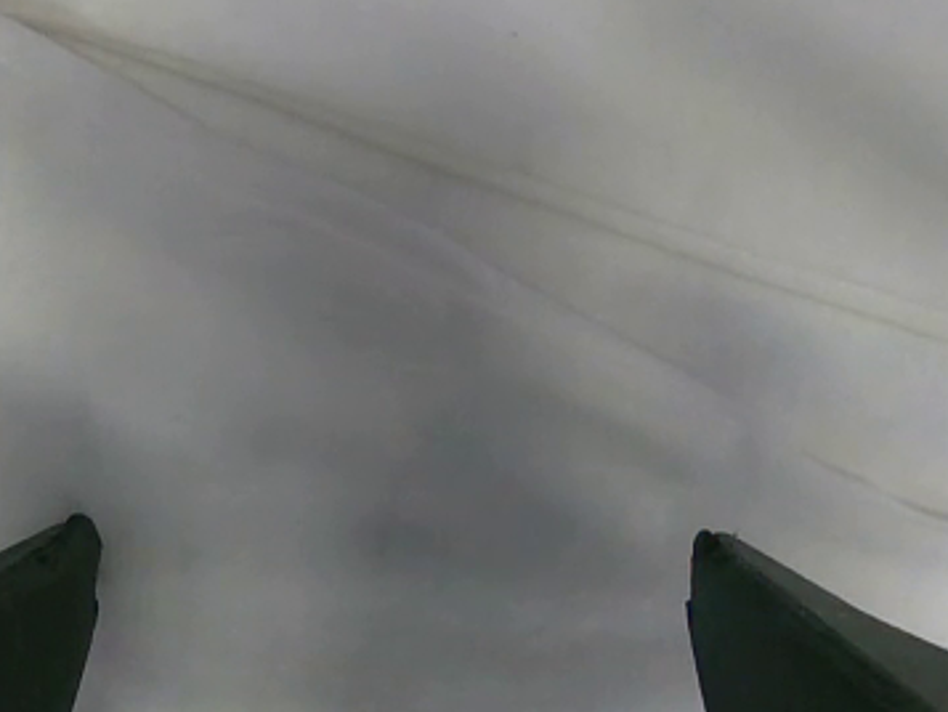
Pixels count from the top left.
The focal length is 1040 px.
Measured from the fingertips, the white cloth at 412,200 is 1.9 inches away.
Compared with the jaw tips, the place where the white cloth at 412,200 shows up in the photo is higher.
